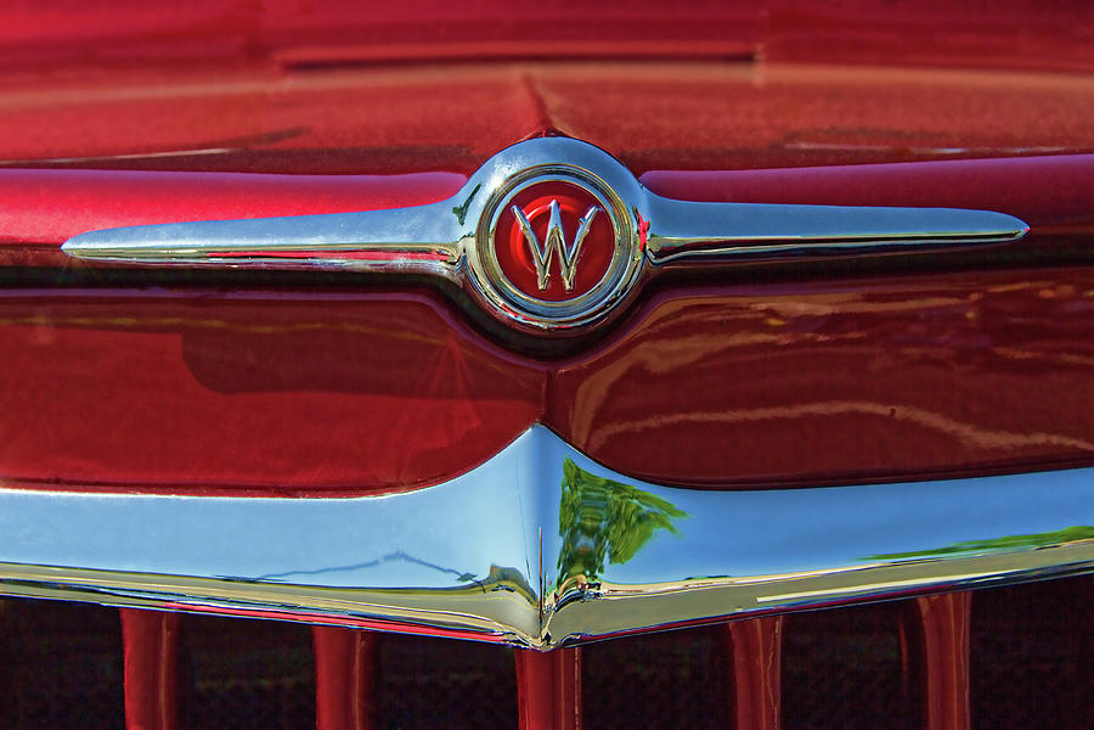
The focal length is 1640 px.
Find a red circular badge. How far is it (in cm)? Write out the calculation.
Pixel: (554, 241)
Endpoints: (495, 236), (614, 247)
Size in the image = √((614 − 495)² + (247 − 236)²) = 120 px
True size ≈ 4.8 cm
Depth = focal length × true size ÷ size in the image = 1640 × 4.8 ÷ 120 = 65.6 cm
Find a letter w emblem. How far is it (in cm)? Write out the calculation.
Pixel: (554, 245)
Endpoints: (551, 201), (567, 290)
Size in the image = √((567 − 551)² + (290 − 201)²) = 90 px
True size ≈ 3.5 cm
Depth = focal length × true size ÷ size in the image = 1640 × 3.5 ÷ 90 = 63.8 cm
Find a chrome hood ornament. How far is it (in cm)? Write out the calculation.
Pixel: (551, 232)
Endpoints: (62, 247), (1025, 225)
Size in the image = √((1025 − 62)² + (247 − 225)²) = 963 px
True size ≈ 39.0 cm
Depth = focal length × true size ÷ size in the image = 1640 × 39.0 ÷ 963 = 66.4 cm
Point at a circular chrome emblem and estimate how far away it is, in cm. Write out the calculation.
Pixel: (556, 245)
Endpoints: (500, 310), (624, 172)
Size in the image = √((624 − 500)² + (310 − 172)²) = 186 px
True size ≈ 7.4 cm
Depth = focal length × true size ÷ size in the image = 1640 × 7.4 ÷ 186 = 65.2 cm
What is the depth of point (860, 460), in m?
0.700
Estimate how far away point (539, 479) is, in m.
0.682
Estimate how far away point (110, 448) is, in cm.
69.3
